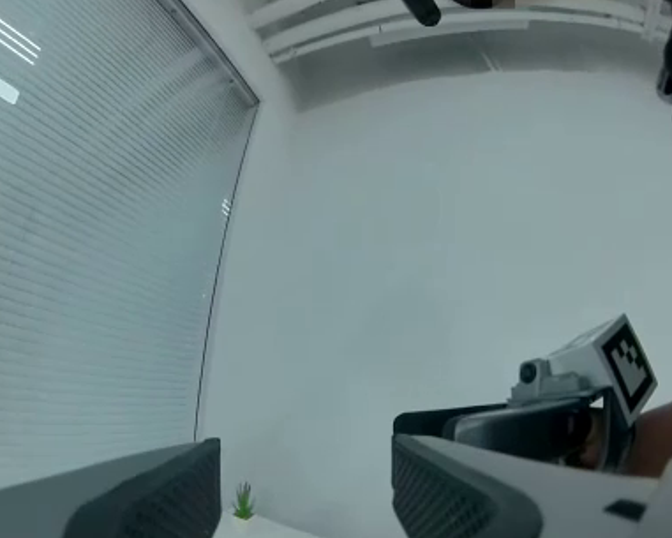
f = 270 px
Find how much deeper the spot at (198, 374) is than the spot at (138, 353) in this image. Use m.
0.154
how far between the spot at (138, 353) and the spot at (198, 374)
Use m.
0.204
At what distance from the camera does the spot at (353, 113) appear? Use m.
1.256
